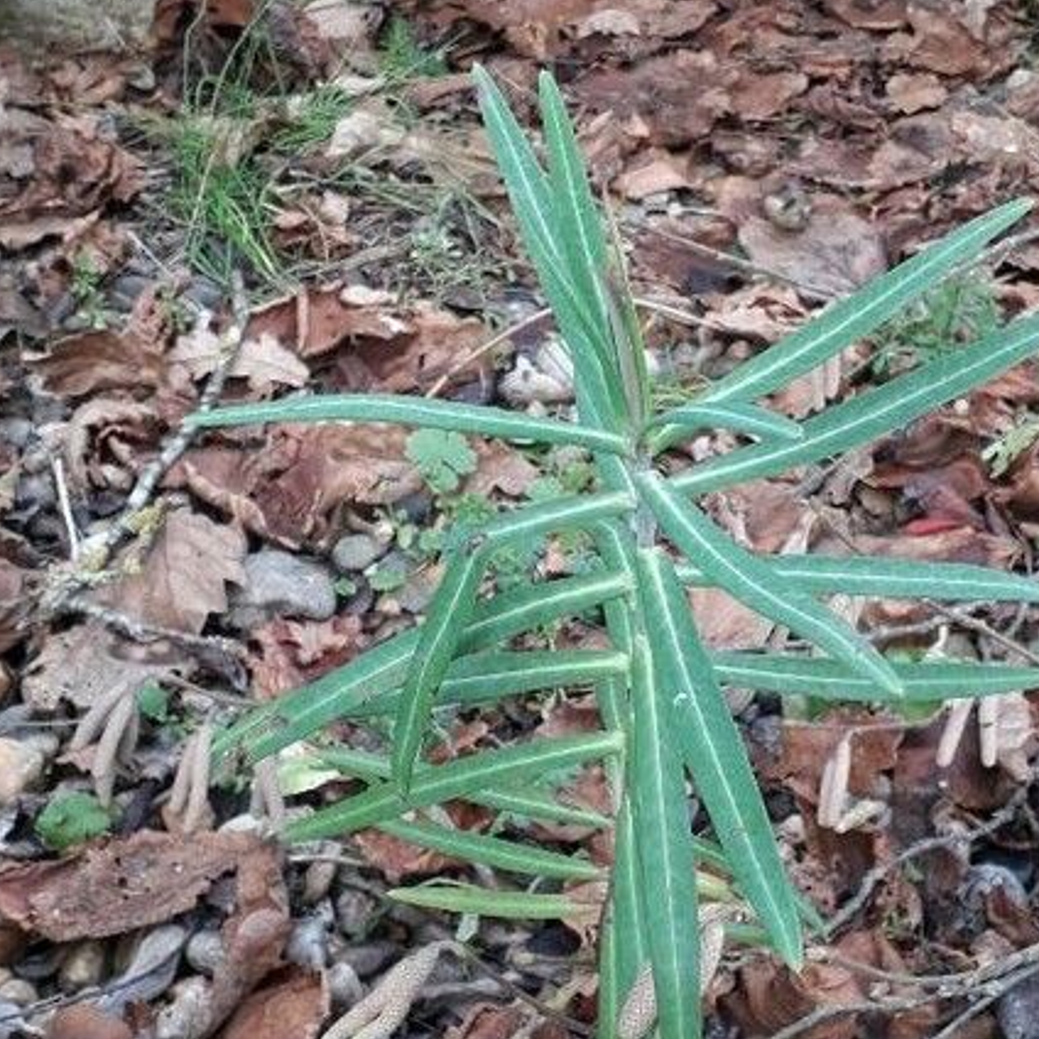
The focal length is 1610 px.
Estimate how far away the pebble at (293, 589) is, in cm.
66.1
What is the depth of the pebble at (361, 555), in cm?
67.8
